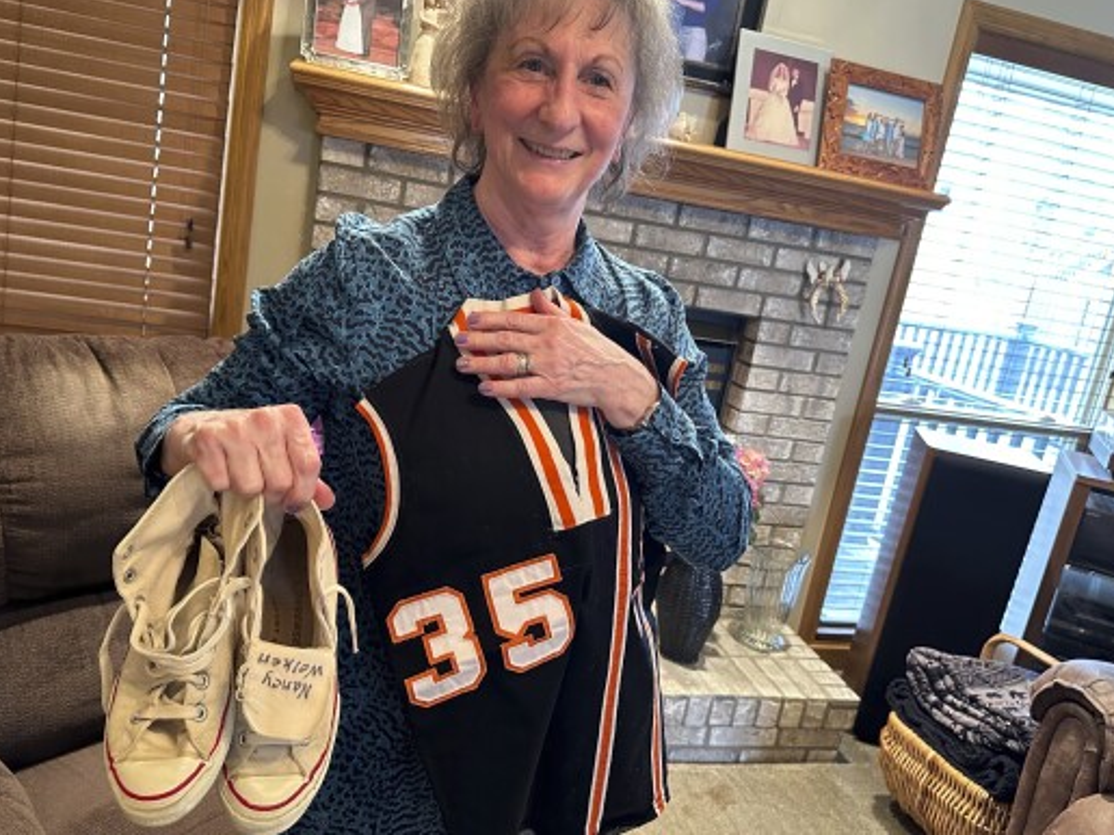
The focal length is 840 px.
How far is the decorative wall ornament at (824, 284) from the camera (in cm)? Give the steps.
Opposite edges: (820, 259), (820, 321)
Actual size ≈ 18.8 cm
Size in pixels = 321 - 259 = 62 px
Distance from the camera = focal length × actual size / size in pixels = 840 × 18.8 / 62 = 254.7 cm
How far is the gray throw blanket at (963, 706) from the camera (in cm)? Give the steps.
Opposite edges: (904, 678), (1031, 699)
Actual size ≈ 32.8 cm
Size in pixels = √((1031 - 904)² + (699 - 678)²) = 129 px
Distance from the camera = focal length × actual size / size in pixels = 840 × 32.8 / 129 = 213.6 cm
